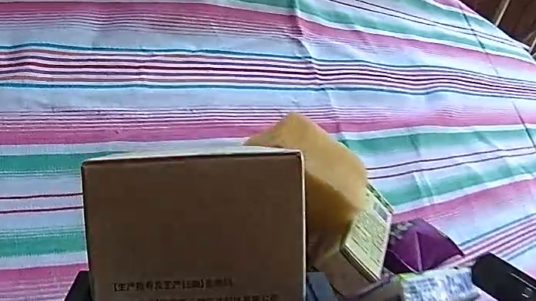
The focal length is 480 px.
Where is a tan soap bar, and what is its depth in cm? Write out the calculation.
Pixel: (336, 179)
Opposite edges: (285, 116), (347, 234)
Size in pixels = √((347 − 285)² + (234 − 116)²) = 133 px
Actual size ≈ 7.5 cm
Distance from the camera = focal length × actual size ÷ size in pixels = 480 × 7.5 ÷ 133 = 27.1 cm
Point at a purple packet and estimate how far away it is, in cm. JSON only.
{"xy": [418, 245], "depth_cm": 27.6}
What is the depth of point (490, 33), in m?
0.58
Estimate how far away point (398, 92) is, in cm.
40.9
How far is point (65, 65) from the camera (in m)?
0.29
